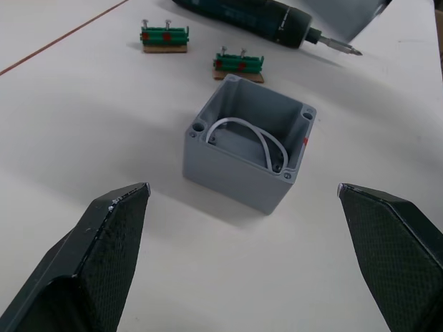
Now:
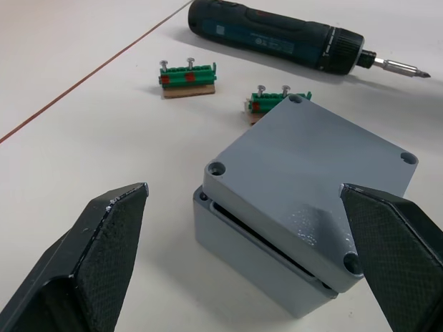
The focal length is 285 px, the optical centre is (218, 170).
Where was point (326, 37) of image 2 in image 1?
[282, 14]
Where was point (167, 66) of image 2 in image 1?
[148, 25]
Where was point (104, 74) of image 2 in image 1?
[93, 28]
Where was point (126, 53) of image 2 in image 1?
[112, 12]
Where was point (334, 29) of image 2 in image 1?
[289, 8]
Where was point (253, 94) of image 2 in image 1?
[217, 54]
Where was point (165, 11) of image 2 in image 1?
out of view
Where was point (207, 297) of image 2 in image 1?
[170, 191]
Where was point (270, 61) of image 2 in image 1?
[236, 31]
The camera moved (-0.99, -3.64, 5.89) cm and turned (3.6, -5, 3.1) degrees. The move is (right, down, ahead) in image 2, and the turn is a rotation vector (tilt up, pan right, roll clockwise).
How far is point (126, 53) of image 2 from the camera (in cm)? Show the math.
In image 1: (112, 12)
Lens distortion: small
Without the rotation = (112, 12) rotated by (-3.6, 5, -3.1) degrees = (135, 44)
Shift in x = 135 - 126 = 9 px, too small to triangulate
Depth ≈ 28.4 cm
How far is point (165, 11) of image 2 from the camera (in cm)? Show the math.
In image 1: out of view, so can't triangulate
Depth ≈ 34.5 cm
